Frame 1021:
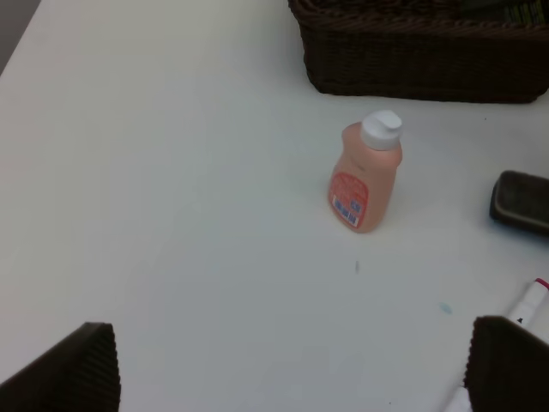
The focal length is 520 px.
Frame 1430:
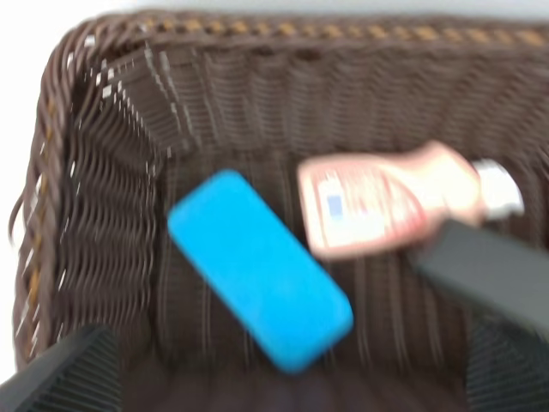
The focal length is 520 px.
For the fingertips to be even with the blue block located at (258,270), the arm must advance 13.5 cm.
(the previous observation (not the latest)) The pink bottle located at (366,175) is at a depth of 37.8 cm.
